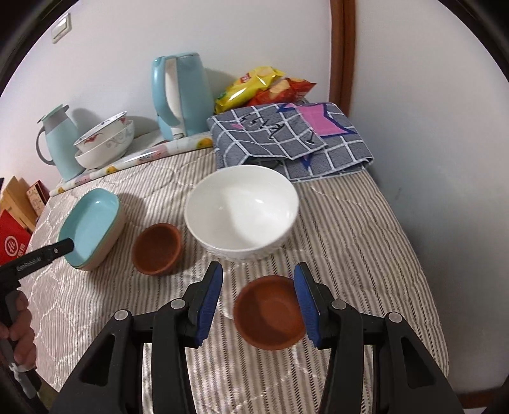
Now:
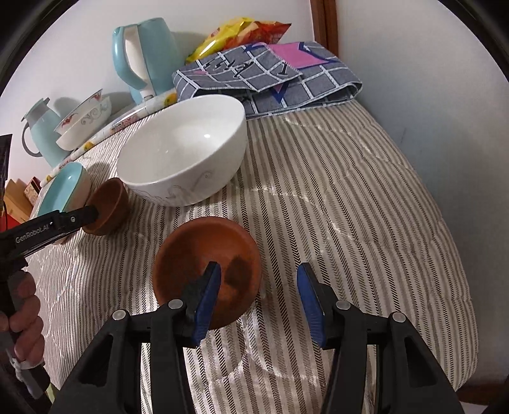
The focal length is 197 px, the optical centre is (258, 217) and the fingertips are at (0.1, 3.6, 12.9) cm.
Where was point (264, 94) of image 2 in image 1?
[295, 161]
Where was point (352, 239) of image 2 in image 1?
[359, 287]
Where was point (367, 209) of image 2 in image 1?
[369, 266]
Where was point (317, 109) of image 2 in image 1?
[335, 178]
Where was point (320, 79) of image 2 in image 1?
[340, 150]
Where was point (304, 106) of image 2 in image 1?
[326, 175]
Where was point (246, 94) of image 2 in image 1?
[279, 158]
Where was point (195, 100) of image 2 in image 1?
[248, 168]
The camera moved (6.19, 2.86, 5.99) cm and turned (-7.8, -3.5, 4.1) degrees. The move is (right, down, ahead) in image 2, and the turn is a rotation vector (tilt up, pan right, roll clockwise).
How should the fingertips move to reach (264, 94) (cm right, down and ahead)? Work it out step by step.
Match in image 1: (295, 161)
Lens distortion: large, but it has little effect on this depth
Without the rotation = (295, 161) rotated by (7.8, 3.5, -4.1) degrees = (304, 127)
Disparity in x = 304 − 264 = 40 px
Pixels from centre = 304 − 258 = 46 px
Depth = (focal length × move right − pixels from centre × move ahead) ÷ disparity = (197 × 6.19 − 46 × 5.99) ÷ 40 = (1219.43 − 275.54) ÷ 40 = 943.89 ÷ 40 = 23.6 cm
Right of the camera ≈ 0.8 cm
Down from the camera ≈ -17.1 cm
From the fingertips = (right, down, depth) − fingertips = (0.8, -17.1, 23.6) − (0.1, 3.6, 12.9) = (0.7, -20.7, 10.7) cm
Would closing now pinch that exact spot? no
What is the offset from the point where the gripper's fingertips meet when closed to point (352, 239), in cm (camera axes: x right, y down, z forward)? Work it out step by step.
Match in image 1: (359, 287)
Lens distortion: too large to triangulate
Depth ≈ 13.5 cm
Right of the camera ≈ 7.1 cm
Down from the camera ≈ 1.6 cm
From the fingertips = (right, down, depth) − fingertips = (7.1, 1.6, 13.5) − (0.1, 3.6, 12.9) = (7.0, -2.0, 0.6) cm
Would closing now pinch that exact spot? no
